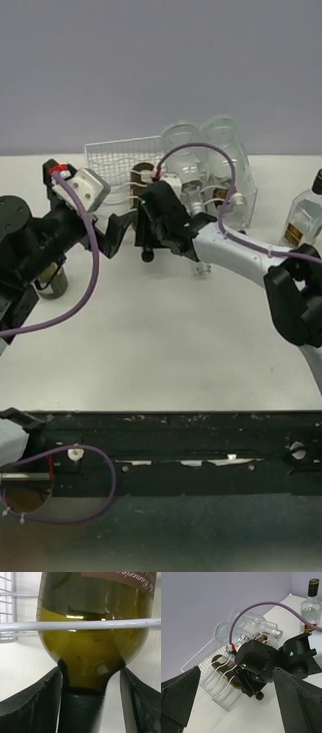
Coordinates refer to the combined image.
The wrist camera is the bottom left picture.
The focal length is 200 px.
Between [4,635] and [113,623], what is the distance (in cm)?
16.3

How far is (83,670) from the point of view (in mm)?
118

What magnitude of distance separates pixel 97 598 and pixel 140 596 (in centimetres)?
2.6

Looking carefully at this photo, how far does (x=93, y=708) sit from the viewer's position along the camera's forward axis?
0.121 meters

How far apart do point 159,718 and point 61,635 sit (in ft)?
0.244

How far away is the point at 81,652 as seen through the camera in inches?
4.41

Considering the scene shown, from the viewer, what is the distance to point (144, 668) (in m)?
0.184

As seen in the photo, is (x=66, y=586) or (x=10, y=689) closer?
(x=66, y=586)

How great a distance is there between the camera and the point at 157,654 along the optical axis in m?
0.178

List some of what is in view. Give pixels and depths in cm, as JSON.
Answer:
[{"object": "wine bottle", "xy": [92, 614], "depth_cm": 10.6}]

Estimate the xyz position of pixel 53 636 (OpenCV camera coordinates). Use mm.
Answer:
(-16, -9, 117)

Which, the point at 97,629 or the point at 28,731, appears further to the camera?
the point at 97,629

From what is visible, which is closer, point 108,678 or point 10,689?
point 108,678

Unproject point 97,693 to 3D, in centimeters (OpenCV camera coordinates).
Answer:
(1.1, 2.6, 12.5)

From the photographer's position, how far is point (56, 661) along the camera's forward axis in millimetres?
126

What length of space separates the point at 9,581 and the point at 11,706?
0.185 meters

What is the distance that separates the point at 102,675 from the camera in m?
0.121

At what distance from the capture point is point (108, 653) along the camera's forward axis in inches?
4.43
